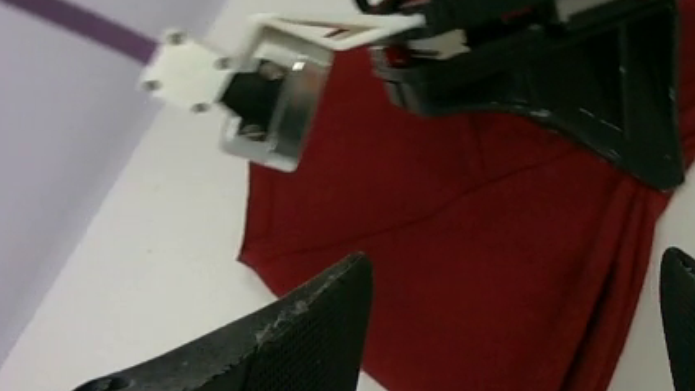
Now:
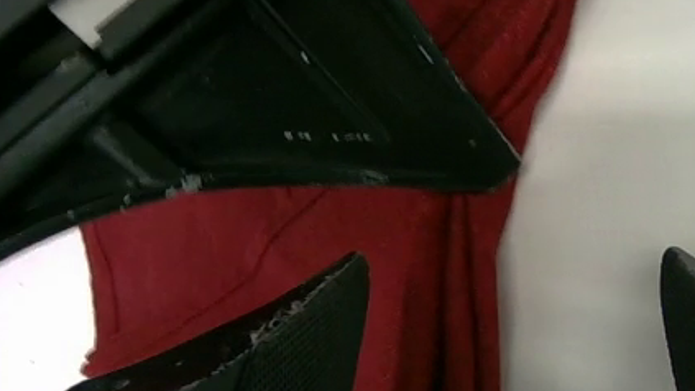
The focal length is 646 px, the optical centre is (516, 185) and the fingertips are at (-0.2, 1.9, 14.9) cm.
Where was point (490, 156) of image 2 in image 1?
[670, 169]
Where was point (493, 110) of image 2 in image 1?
[682, 143]
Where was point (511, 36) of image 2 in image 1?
out of view
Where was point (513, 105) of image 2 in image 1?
[692, 145]
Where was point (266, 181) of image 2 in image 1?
[565, 131]
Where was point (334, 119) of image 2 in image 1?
[608, 111]
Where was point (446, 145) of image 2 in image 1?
[651, 153]
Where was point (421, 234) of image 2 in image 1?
[618, 202]
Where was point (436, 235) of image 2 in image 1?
[626, 206]
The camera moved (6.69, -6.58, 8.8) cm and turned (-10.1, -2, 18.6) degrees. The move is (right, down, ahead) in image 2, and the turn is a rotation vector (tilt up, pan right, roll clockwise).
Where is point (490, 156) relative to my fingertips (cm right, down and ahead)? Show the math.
In image 1: (670, 169)
Lens distortion: small
Without the rotation = (670, 169) rotated by (10.1, 2, -18.6) degrees = (666, 0)
Disparity in x = 666 − 490 = 176 px
Pixels from centre = 666 − 516 = 150 px
Depth = (focal length × move right − pixels from centre × move ahead) / disparity = (646 × 6.69 − 150 × 8.8) / 176 = (4321.74 − 1320) / 176 = 3001.74 / 176 = 17.1 cm
Right of the camera = (x − centre x) × depth / focal length = (490 − 516) × 17.1 / 646 = -0.7 cm
Down from the camera = (y − centre y) × depth / focal length = (156 − 185) × 17.1 / 646 = -0.8 cm
Offset = (right, down, depth) − fingertips = (-0.7, -0.8, 17.1) − (-0.2, 1.9, 14.9) = (-0.5, -2.7, 2.2) cm
If I closed now, would that point be between the fingertips? no
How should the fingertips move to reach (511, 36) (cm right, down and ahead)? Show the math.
In image 1: out of view, so can't triangulate
Depth by eye ≈ 17.7 cm
Right of the camera = (x − centre x) × depth / focal length = (511 − 516) × 17.7 / 646 = -0.1 cm
Down from the camera = (y − centre y) × depth / focal length = (36 − 185) × 17.7 / 646 = -4.1 cm
Offset = (right, down, depth) − fingertips = (-0.1, -4.1, 17.7) − (-0.2, 1.9, 14.9) = (0.1, -6.0, 2.8) cm
If I closed now, would that point be between the fingertips? no
